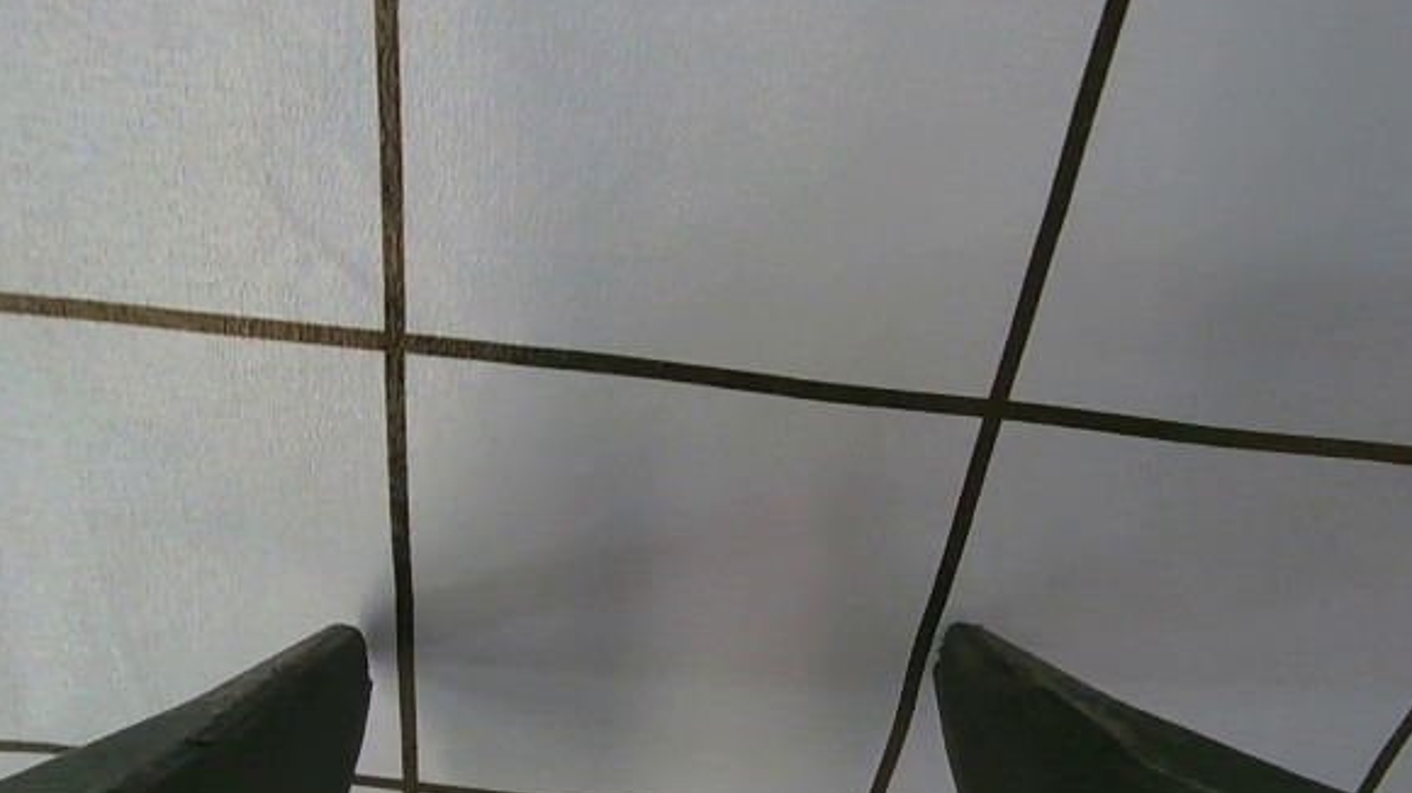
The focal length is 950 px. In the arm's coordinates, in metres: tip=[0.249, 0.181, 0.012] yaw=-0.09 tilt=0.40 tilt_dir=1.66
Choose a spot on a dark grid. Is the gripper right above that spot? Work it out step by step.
Dark grid: at (395, 341)
Where the gripper would land: (649, 632)
Gap right in the image ≈ -0.034 m
Gap up in the image ≈ 0.047 m
Image right, in the arm's axes = (cos(yaw), sin(yaw)) = (cos(-0.09), sin(-0.09)) = (0.996, -0.090)
Image up, in the arm's axes = (-sin(yaw), cos(yaw)) = (0.090, 0.996)
Move = gap right · image right + gap up · image up = -0.034 · (0.996, -0.090) + 0.047 · (0.090, 0.996) = (-0.030, 0.050) m
Goal = tip + move = (0.249, 0.181) + (-0.030, 0.050) = (0.219, 0.231) m
Distance to move = √((-0.030)² + 0.050²) = 0.058 m
Lined up (within 0.02 m)? 0.058 ≥ 0.02, so no
